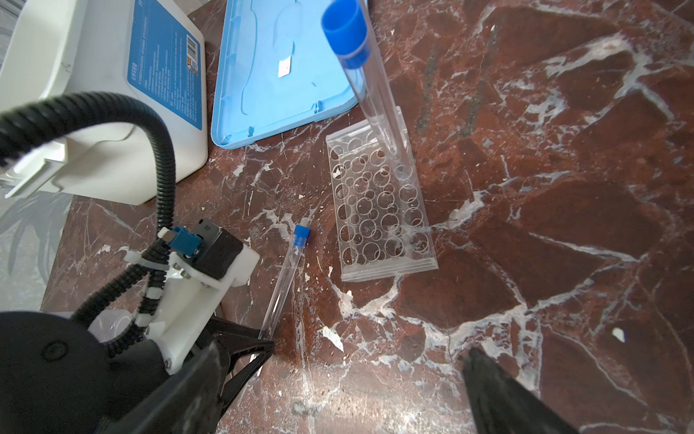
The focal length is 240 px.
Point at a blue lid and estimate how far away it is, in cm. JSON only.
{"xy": [343, 23], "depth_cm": 8.9}
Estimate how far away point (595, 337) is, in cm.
15.8
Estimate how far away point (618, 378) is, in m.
0.150
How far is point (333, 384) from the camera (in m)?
0.224
